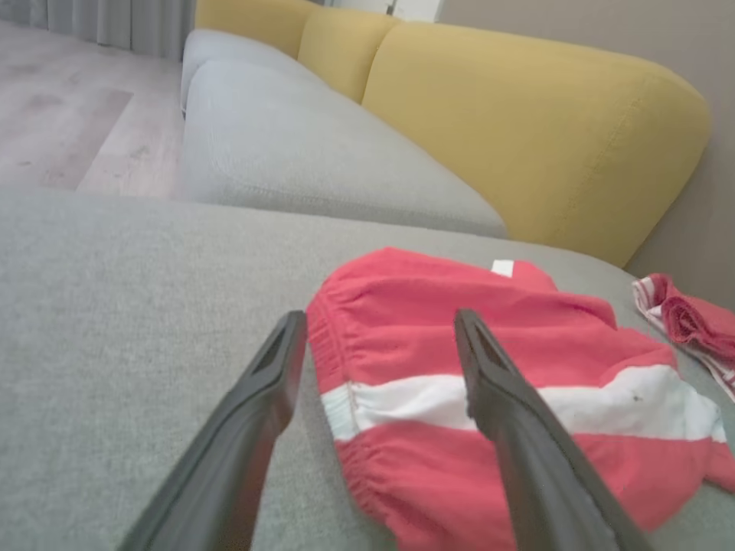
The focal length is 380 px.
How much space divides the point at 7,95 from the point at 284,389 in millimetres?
1989

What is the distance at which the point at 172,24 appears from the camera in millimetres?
2829

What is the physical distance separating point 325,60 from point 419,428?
6.890 feet

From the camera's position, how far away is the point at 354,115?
1000mm

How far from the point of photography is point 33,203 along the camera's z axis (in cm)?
25.0

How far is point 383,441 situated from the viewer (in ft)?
0.428

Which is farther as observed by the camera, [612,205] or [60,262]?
[612,205]

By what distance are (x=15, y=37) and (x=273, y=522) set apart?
3253 mm

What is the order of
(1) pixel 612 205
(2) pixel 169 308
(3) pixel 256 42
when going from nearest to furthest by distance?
(2) pixel 169 308 < (1) pixel 612 205 < (3) pixel 256 42

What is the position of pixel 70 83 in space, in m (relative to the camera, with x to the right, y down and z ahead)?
(-1.354, -0.881, 1.721)

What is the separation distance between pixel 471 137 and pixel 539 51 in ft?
0.714

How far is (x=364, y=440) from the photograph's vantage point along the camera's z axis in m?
0.130

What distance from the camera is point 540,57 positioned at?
0.773m

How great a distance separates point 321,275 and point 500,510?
0.177m

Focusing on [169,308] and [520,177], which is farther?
[520,177]

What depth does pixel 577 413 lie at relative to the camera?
14.7 centimetres

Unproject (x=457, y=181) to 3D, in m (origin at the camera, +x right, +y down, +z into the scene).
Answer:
(0.190, -0.197, 0.790)

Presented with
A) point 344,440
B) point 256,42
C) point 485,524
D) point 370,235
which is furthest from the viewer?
point 256,42

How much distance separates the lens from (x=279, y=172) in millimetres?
526

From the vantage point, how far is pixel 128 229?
0.819 feet

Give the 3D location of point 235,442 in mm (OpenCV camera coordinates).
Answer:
(-23, 29, 65)

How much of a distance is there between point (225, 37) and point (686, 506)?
2357mm
